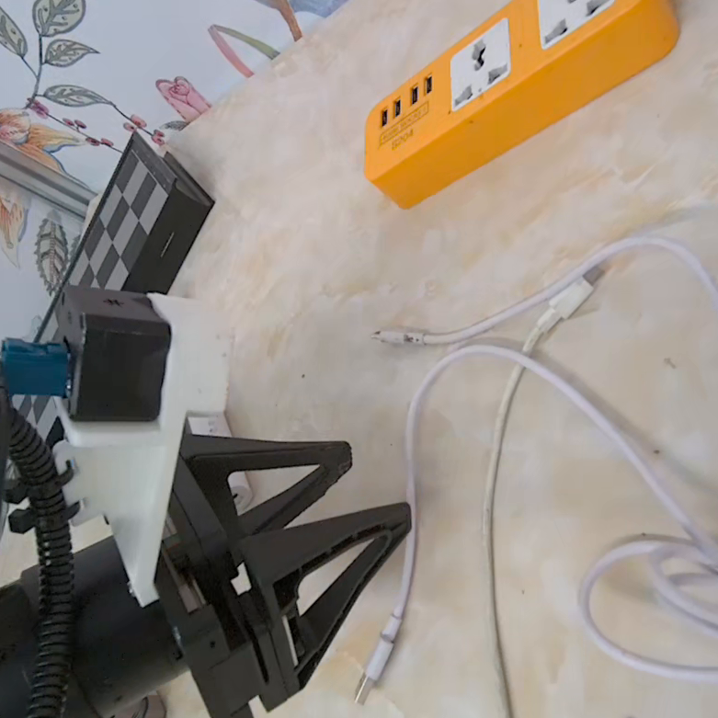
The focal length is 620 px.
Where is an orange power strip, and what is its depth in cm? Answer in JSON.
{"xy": [586, 28], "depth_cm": 26.0}
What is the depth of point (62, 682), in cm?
19.2
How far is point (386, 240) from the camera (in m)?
0.364
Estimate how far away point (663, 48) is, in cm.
26.2
